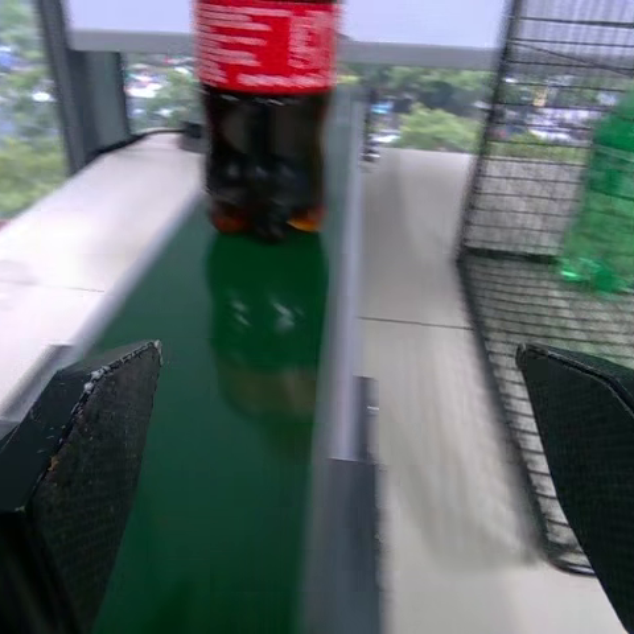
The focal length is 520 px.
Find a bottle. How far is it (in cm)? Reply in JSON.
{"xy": [266, 52], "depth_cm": 20.9}
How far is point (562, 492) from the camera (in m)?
0.086
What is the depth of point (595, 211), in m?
0.330
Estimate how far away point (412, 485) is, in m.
0.218
